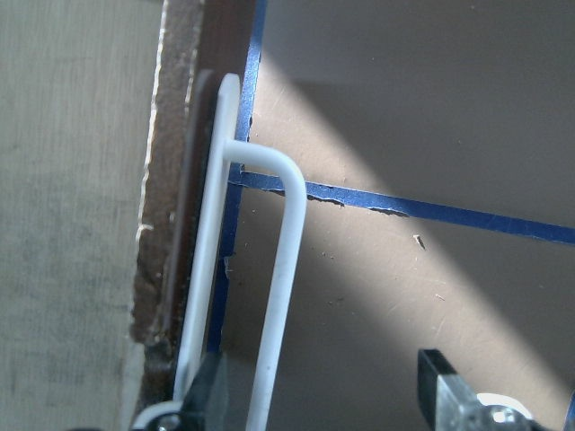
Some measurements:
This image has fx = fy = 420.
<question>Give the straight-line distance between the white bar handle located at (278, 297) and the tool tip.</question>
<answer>Estimated at 37 millimeters.</answer>
